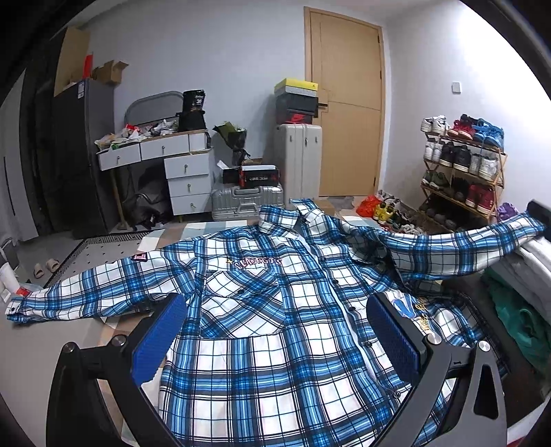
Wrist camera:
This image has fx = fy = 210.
wooden door pixel = (347, 120)
depth to point (215, 106) = 1.55 m
white drawer desk visible = Y
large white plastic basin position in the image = Not in the image
point-to-point distance point (210, 186)–point (238, 315) = 1.39 m
